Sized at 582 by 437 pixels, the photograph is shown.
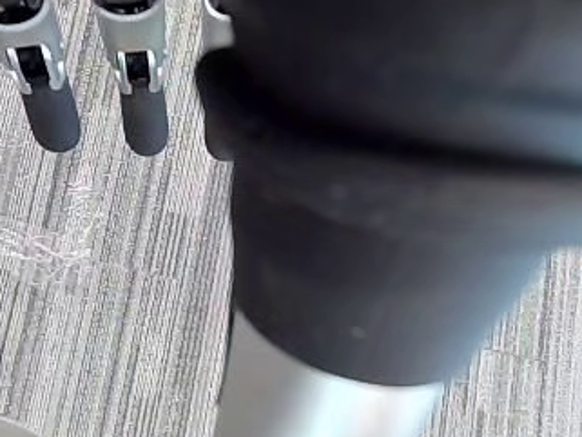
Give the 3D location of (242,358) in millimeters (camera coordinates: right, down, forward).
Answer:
(-6, 17, 65)

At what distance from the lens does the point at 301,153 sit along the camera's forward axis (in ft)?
0.16

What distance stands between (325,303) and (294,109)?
0.02 meters

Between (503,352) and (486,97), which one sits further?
(503,352)

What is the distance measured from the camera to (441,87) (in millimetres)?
47

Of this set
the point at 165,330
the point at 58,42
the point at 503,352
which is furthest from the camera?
the point at 503,352

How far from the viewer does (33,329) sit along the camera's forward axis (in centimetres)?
52.9

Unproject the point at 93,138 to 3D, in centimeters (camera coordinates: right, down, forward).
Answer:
(-21.5, -8.8, 57.9)

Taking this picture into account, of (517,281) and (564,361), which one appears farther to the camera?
(564,361)

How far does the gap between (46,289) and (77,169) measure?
0.13 m

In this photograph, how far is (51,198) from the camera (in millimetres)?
551

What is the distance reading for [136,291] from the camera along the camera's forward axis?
23.15 inches

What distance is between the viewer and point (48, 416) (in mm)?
528

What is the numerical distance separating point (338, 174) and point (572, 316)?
1.02 m

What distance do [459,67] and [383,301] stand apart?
0.02m

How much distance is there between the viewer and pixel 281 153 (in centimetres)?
5.0

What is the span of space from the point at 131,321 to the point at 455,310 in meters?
0.57

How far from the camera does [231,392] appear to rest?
0.07 m

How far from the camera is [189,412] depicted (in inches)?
23.87

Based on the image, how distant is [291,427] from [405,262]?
25 mm

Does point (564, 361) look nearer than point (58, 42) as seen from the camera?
No

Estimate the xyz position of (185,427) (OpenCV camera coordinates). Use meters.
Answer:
(-0.118, 0.236, 0.602)

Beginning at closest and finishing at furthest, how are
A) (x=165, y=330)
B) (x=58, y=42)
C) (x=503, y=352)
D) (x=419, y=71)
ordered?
(x=419, y=71)
(x=58, y=42)
(x=165, y=330)
(x=503, y=352)
